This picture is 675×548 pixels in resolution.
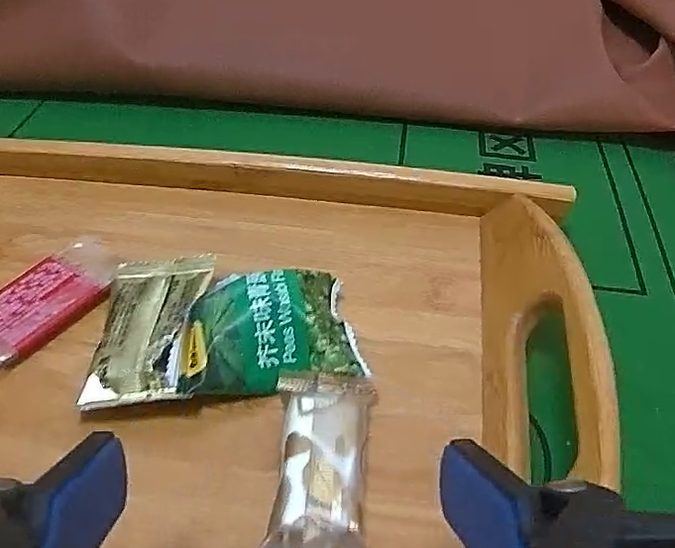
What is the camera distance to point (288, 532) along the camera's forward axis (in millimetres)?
197

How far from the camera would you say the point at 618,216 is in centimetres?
36.4

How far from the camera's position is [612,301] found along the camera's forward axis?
12.32 inches

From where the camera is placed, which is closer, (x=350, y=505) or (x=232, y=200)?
(x=350, y=505)

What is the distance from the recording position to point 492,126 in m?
0.423

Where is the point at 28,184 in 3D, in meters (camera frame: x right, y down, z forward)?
(-0.158, -0.046, 0.354)

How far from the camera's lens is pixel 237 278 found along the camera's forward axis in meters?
0.262

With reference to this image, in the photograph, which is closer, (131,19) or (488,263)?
(488,263)

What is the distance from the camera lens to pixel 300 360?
25.1cm

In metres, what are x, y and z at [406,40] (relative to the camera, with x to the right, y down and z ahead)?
(0.043, -0.143, 0.437)

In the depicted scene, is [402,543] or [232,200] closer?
[402,543]

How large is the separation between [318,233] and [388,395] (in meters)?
0.097

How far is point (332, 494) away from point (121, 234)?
0.563 feet

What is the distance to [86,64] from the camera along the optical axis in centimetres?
43.1

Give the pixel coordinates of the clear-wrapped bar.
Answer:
(322, 481)

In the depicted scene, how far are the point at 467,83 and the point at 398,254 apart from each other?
15.8 centimetres

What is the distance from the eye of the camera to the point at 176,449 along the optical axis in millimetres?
235

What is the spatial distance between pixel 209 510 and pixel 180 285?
3.68 inches
